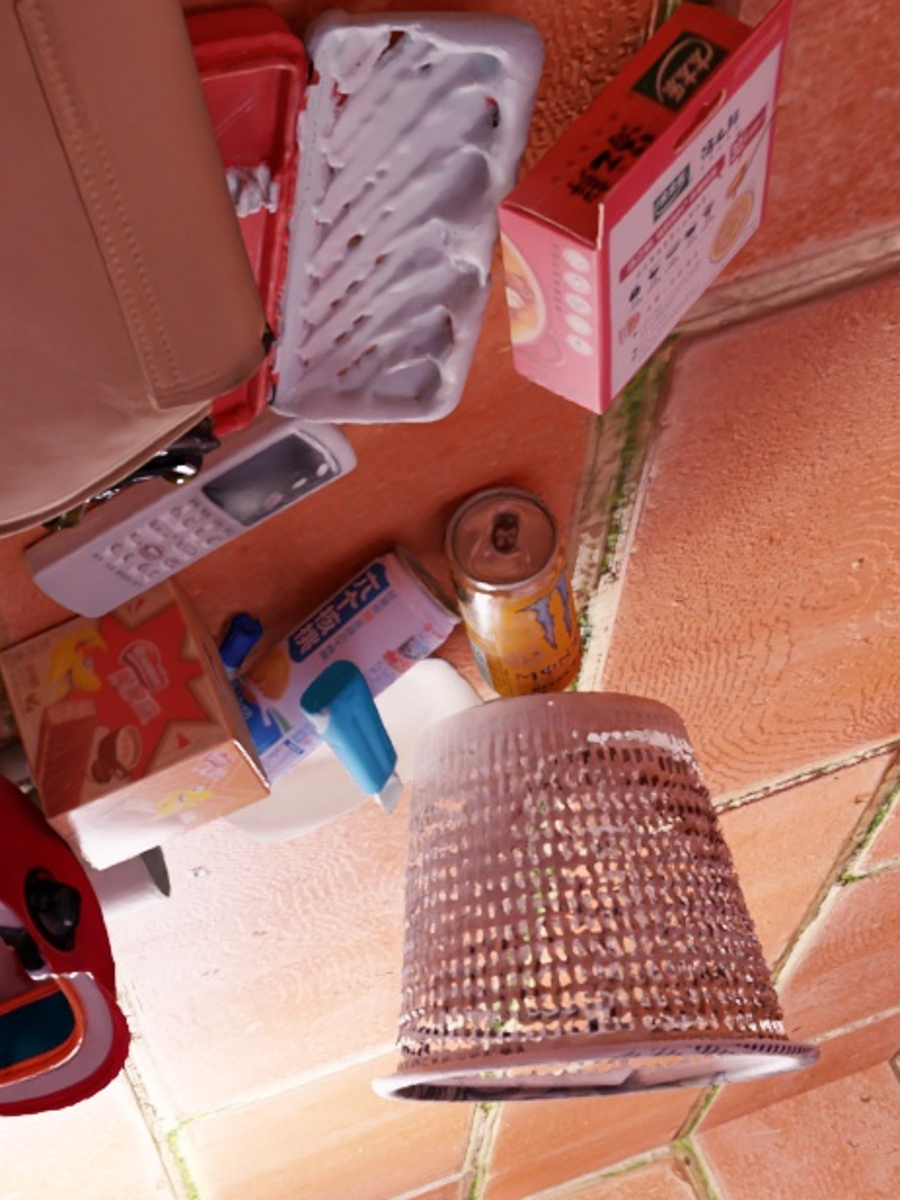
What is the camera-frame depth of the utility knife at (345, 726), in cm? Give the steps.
Opposite edges: (316, 676), (402, 792)
Actual span across the line of sight ≈ 7.3 cm
Apparent span = √((402 − 316)² + (792 − 676)²) = 144 px
Focal length ≈ 1790 px
Distance = focal length × actual span / apparent span = 1790 × 7.3 / 144 = 90.7 cm
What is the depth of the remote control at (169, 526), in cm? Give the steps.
Opposite edges: (43, 593), (337, 426)
Actual span across the line of sight ≈ 14.8 cm
Apparent span = √((337 − 43)² + (593 − 426)²) = 338 px
Distance = focal length × actual span / apparent span = 1790 × 14.8 / 338 = 78.4 cm
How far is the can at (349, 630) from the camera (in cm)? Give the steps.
Opposite edges: (249, 734), (433, 579)
Actual span across the line of sight ≈ 12.0 cm
Apparent span = √((433 − 249)² + (734 − 579)²) = 241 px
Distance = focal length × actual span / apparent span = 1790 × 12.0 / 241 = 89.1 cm
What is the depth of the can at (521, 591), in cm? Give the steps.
Opposite edges: (492, 487), (536, 693)
Actual span across the line of sight ≈ 10.8 cm
Apparent span = √((536 − 492)² + (693 − 487)²) = 211 px
Distance = focal length × actual span / apparent span = 1790 × 10.8 / 211 = 91.6 cm
